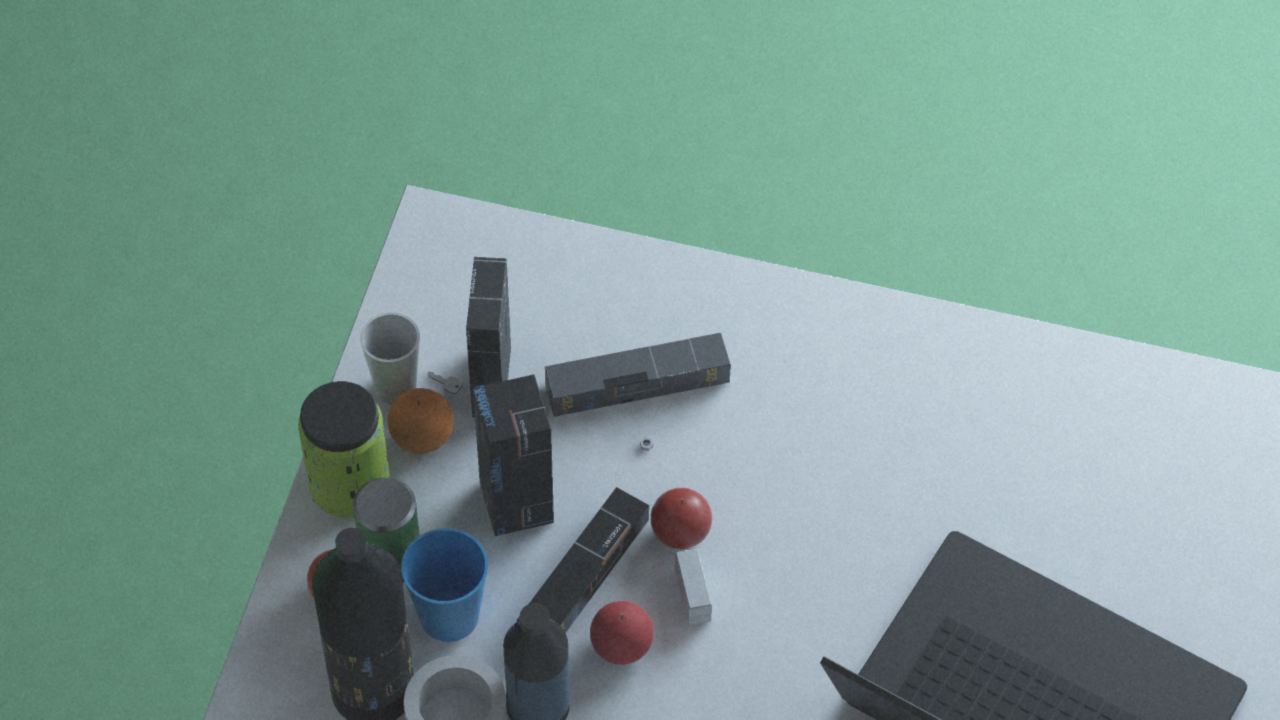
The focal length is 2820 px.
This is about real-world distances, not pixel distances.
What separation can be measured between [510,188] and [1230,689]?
1702mm

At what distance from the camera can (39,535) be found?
397.2cm

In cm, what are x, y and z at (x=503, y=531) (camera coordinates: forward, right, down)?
(305.2, -14.8, 18.5)

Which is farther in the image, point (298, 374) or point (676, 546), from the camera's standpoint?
point (298, 374)

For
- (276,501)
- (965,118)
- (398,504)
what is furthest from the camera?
(965,118)

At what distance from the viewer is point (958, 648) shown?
2973 mm

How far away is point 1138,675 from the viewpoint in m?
2.96

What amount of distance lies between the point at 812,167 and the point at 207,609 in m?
1.16

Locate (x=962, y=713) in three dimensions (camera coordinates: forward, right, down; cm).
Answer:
(293.3, 33.5, 36.7)

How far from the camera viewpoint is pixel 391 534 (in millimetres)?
2929

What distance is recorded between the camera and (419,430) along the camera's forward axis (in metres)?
3.06

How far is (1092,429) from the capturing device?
314.1cm

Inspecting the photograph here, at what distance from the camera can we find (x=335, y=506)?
3.04 m

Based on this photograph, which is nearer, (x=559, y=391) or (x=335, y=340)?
(x=559, y=391)

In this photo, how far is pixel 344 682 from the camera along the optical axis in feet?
9.37

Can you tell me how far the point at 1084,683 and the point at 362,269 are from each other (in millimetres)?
1622

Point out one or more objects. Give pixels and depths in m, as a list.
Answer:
- box (592, 557): 3.005 m
- cup (391, 354): 3.145 m

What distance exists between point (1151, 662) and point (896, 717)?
12.54 inches
